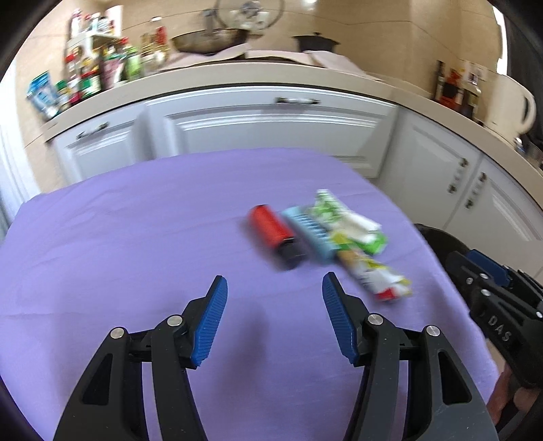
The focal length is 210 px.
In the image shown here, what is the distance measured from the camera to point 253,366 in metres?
0.119

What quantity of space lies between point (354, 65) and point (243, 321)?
93.8 centimetres

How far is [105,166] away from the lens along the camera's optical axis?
0.463m

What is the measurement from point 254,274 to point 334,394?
0.388 ft

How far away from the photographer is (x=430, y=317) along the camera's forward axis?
0.140 m

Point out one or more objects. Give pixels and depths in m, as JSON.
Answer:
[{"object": "purple-cloth tabletop", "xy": [136, 237], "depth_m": 0.197}, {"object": "light-blue packet", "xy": [311, 234], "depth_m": 0.198}, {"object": "red-and-black cylindrical tube", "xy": [274, 232], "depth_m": 0.190}]

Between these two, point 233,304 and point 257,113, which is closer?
point 233,304

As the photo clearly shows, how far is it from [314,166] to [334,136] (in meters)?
0.339

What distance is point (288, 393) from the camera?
10.6cm

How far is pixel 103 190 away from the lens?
26.0 centimetres

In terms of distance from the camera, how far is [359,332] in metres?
0.070

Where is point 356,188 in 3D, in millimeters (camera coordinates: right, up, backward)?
(121, 58, -286)

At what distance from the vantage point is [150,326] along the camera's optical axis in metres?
0.131

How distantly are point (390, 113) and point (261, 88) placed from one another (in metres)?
0.449

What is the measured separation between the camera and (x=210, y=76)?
40.2cm

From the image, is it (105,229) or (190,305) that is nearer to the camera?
(190,305)

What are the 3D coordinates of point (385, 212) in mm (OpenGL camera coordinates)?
(147, 20, -248)

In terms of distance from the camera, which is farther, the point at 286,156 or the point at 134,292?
the point at 286,156
